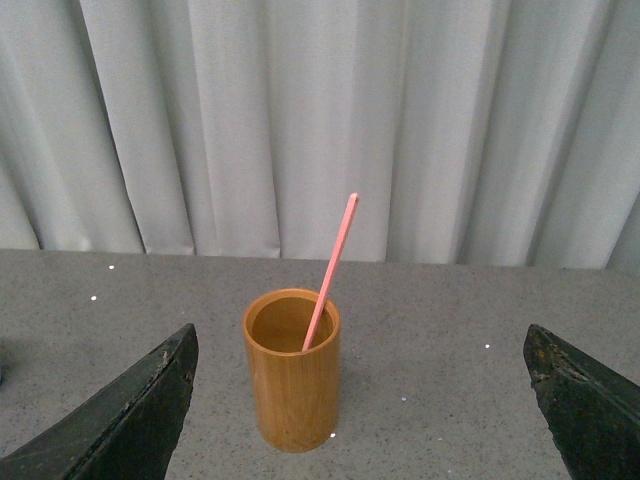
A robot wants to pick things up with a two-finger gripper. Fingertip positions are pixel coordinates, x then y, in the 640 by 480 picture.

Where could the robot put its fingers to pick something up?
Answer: [[237, 349], [344, 351]]

